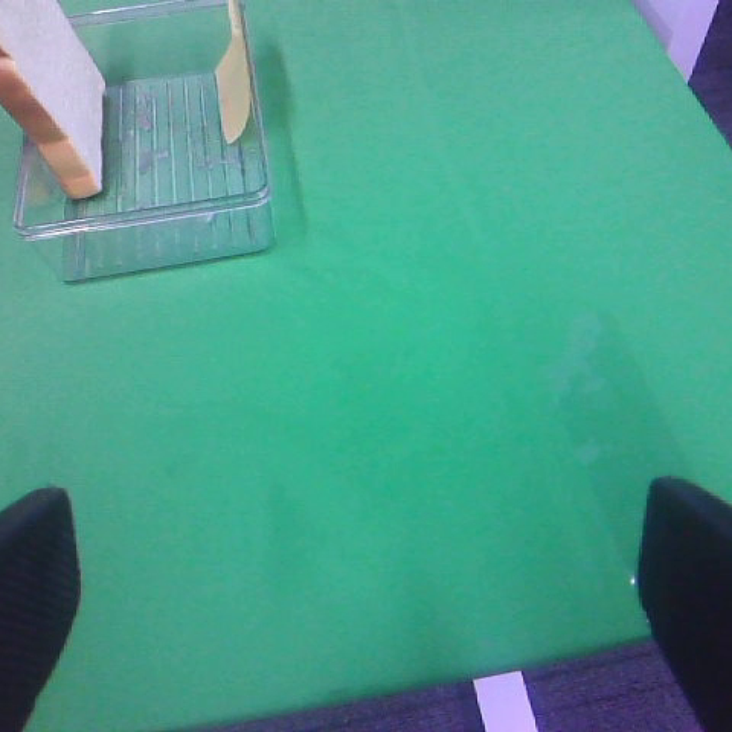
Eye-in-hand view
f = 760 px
Along the gripper's pointing direction, how far is the fingertip plane from the upright slice at (35, 78)? [metres]
=> 0.327 m
For a straight-on approach to the upright slice at (35, 78), what lateral and vertical repositioning does the gripper need first? [metres]
=> left 0.160 m, up 0.056 m
